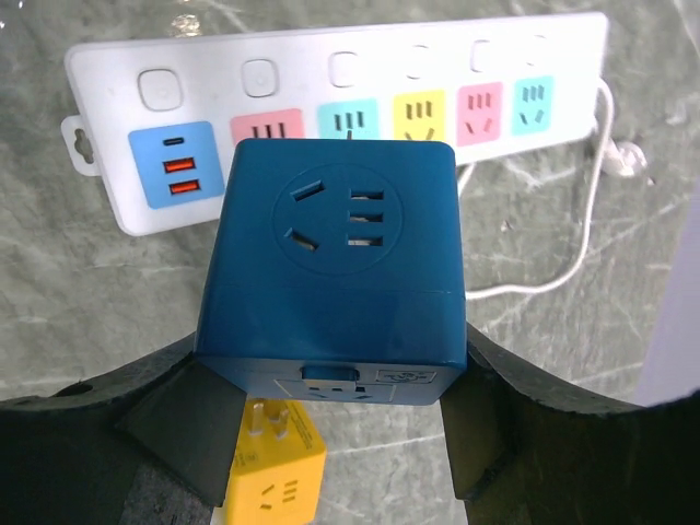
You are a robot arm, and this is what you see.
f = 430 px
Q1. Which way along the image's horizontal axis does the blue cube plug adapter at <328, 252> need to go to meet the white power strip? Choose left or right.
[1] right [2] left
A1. 2

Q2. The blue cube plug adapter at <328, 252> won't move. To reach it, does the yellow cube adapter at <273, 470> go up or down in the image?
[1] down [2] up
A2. 2

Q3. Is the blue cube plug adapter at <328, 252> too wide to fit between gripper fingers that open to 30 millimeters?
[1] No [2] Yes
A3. 2

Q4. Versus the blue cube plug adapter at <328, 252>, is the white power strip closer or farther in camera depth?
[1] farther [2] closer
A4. 1

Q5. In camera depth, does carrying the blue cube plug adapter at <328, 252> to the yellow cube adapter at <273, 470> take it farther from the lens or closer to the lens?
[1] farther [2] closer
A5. 1

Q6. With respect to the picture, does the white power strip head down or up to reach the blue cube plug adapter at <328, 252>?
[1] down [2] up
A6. 1

